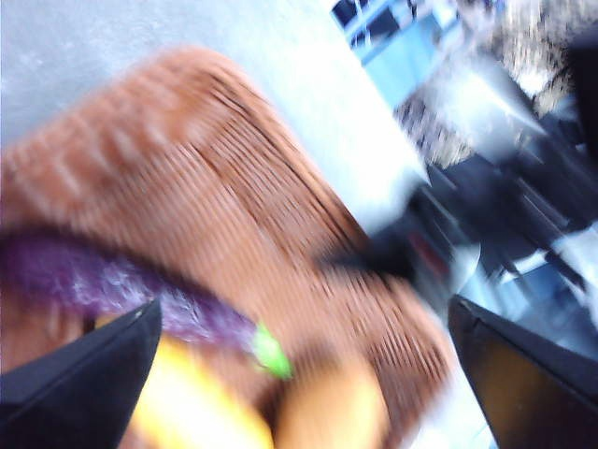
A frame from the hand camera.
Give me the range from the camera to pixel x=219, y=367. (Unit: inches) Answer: 3.5in
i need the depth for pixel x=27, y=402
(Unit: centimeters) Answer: 7.1cm
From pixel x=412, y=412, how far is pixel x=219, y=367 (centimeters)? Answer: 4.2cm
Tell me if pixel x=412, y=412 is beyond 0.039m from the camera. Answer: yes
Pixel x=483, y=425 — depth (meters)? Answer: 0.052m
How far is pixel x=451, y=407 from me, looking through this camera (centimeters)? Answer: 5.5cm
